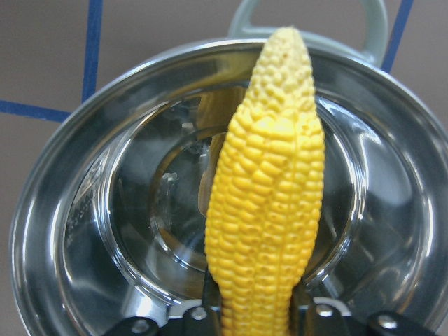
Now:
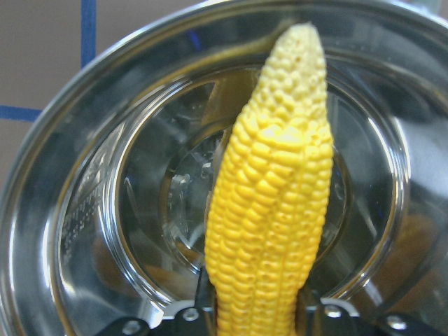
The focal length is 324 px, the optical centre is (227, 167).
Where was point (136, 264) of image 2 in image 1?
[126, 252]
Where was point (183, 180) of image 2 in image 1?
[170, 178]
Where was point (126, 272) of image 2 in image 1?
[115, 259]
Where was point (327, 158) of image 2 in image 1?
moved
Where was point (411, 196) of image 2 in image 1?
[367, 204]
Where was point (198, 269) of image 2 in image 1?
[180, 258]
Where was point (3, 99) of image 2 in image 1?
[10, 95]
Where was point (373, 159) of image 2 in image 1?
[336, 172]
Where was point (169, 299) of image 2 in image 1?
[152, 285]
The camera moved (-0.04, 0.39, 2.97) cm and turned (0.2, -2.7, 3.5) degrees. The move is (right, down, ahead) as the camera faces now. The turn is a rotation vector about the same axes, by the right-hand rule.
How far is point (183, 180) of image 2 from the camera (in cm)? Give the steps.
In image 1: (170, 178)
Lens distortion: small
Without the rotation = (170, 178) rotated by (-0.2, 2.7, -3.5) degrees = (186, 182)
Disparity in x = 186 - 183 = 3 px, too small to triangulate
Depth by eye ≈ 22.4 cm
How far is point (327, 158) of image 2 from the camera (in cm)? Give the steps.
In image 1: it moved, so can't triangulate
Depth by eye ≈ 10.6 cm
